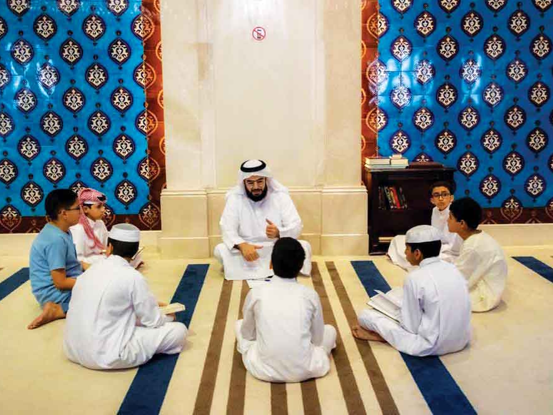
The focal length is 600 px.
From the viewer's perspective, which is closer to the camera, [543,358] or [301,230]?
[543,358]

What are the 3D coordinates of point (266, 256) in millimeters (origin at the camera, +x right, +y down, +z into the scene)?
(-97, 457, 5601)

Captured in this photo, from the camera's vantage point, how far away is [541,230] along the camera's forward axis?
6.62 metres

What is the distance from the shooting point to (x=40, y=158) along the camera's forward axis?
20.9 ft

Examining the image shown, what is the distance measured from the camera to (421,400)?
3.25m

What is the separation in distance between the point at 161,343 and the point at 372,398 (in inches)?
52.1

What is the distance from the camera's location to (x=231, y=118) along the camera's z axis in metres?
6.08

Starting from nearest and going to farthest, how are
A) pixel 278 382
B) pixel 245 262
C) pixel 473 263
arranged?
pixel 278 382 < pixel 473 263 < pixel 245 262

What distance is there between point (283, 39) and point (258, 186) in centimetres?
156

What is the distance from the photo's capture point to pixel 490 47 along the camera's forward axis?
633 centimetres

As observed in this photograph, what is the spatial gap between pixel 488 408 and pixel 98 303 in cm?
221

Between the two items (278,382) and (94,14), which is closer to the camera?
(278,382)

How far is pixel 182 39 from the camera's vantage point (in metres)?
5.87

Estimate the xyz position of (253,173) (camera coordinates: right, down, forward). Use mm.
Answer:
(-210, -316, 5493)

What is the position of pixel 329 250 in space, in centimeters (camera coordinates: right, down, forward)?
(56, 45, 623)

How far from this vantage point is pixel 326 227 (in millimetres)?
6204

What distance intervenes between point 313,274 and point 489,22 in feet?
10.6

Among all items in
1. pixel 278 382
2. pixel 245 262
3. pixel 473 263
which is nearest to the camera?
pixel 278 382

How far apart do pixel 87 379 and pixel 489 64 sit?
16.7 ft

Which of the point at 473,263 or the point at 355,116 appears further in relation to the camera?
the point at 355,116

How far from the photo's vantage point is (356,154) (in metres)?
6.14

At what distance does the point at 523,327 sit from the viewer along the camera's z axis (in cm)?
429

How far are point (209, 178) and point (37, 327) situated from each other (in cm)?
242
